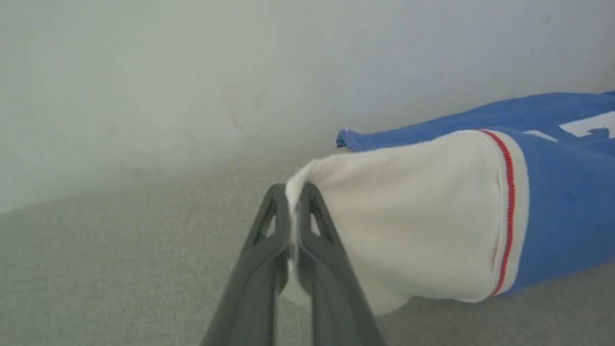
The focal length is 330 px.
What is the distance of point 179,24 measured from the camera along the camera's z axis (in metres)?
0.33

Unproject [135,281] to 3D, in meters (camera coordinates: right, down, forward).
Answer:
(-0.114, 0.072, 0.225)

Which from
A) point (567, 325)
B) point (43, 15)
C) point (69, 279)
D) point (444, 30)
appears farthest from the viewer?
point (444, 30)

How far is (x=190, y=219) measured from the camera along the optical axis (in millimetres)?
265

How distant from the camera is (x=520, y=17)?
0.37m

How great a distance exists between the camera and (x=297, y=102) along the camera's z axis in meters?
0.42

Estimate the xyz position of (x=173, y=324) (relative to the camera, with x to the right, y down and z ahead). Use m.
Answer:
(-0.078, 0.088, 0.201)

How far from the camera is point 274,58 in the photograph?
1.222 feet

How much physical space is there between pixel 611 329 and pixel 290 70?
342 millimetres

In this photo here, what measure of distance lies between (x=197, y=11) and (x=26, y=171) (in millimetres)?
335

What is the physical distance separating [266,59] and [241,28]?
45mm

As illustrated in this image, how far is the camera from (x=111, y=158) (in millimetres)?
442

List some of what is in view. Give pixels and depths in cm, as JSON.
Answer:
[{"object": "pale wall", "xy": [210, 11], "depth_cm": 32.5}]

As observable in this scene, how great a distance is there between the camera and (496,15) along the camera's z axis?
36.8cm

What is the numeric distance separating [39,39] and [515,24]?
52.1 centimetres

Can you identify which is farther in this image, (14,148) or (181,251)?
(14,148)

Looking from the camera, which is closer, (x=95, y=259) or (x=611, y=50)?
(x=95, y=259)

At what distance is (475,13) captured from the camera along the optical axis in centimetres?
36.3
